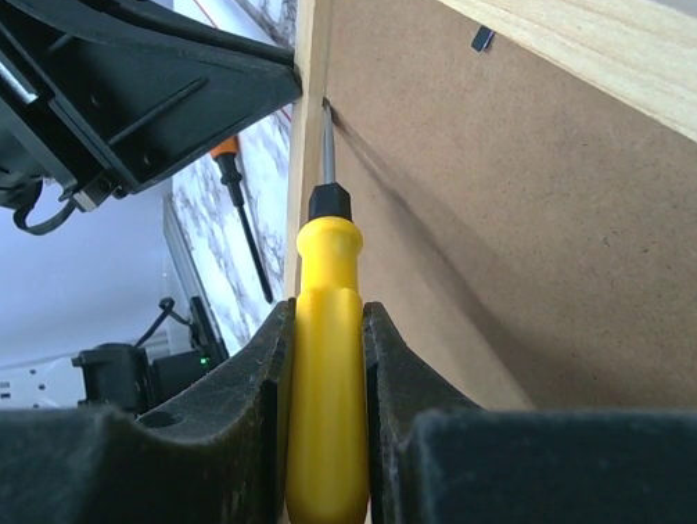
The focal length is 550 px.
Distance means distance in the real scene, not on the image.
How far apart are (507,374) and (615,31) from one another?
85 mm

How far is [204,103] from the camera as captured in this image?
0.212 metres

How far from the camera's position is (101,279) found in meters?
0.838

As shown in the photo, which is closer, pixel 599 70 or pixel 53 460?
pixel 53 460

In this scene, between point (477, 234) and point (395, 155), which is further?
point (395, 155)

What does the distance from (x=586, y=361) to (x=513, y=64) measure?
2.62 inches

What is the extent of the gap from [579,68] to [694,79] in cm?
2.2

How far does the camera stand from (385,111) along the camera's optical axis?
6.64 inches

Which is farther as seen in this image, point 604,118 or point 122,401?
point 122,401

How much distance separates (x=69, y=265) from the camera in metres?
0.798

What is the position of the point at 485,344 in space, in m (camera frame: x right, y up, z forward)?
(0.037, -0.022, 0.145)

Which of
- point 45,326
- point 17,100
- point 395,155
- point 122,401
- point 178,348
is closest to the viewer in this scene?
point 395,155

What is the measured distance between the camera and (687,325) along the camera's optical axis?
0.303 feet

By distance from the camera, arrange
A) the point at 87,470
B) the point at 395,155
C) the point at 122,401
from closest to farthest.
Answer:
the point at 87,470, the point at 395,155, the point at 122,401

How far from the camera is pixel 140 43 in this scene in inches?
7.77

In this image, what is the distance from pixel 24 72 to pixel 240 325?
0.340 meters

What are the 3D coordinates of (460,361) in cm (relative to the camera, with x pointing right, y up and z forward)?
(3.2, -2.9, 15.8)

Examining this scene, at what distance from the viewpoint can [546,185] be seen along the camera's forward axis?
4.56 inches

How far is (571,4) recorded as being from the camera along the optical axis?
0.095 meters

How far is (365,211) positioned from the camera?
0.194 metres

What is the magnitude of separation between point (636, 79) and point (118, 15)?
0.199 meters

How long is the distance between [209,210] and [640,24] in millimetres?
511

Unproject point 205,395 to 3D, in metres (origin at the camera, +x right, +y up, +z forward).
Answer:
(-0.022, -0.021, 0.086)
